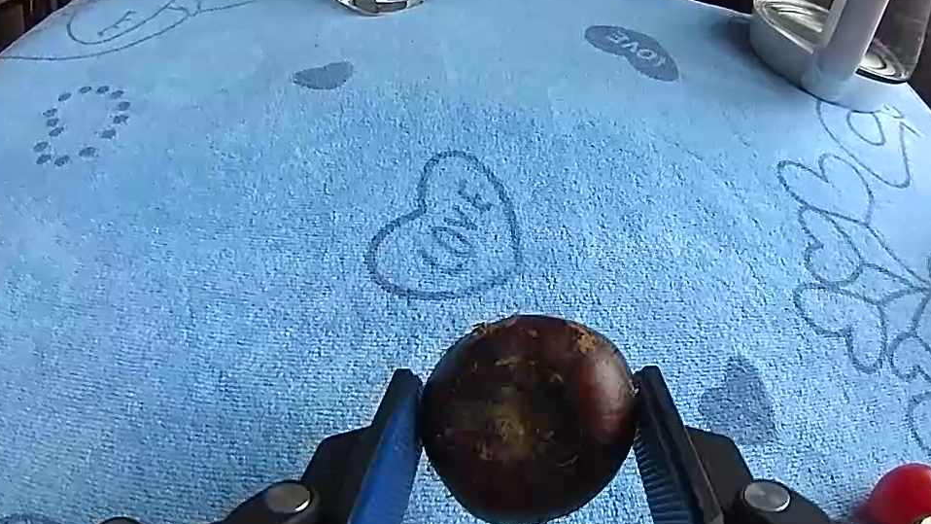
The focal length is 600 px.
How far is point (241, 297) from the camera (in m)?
0.18
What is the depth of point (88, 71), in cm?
25.4
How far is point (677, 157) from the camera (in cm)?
30.1
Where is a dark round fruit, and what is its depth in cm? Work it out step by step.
Location: (529, 421)
Edges: (418, 420), (636, 420)
Apparent span = 636 − 418 = 218 px
Actual span ≈ 4.1 cm
Distance = focal length × actual span ÷ apparent span = 600 × 4.1 ÷ 218 = 11.3 cm
